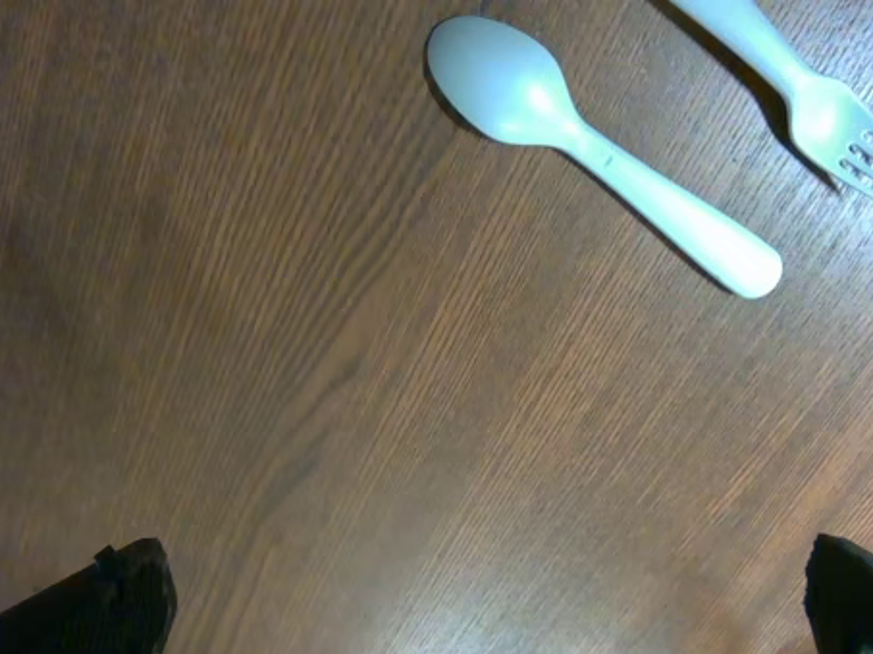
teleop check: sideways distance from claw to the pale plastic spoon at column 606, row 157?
Right by 1.8 in.
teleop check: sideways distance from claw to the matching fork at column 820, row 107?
Right by 4.8 in.
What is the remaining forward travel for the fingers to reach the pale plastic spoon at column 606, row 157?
~6.4 in.
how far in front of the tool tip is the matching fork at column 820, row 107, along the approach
~6.5 in.
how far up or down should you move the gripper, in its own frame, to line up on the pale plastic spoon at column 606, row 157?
Up by 1.5 in.
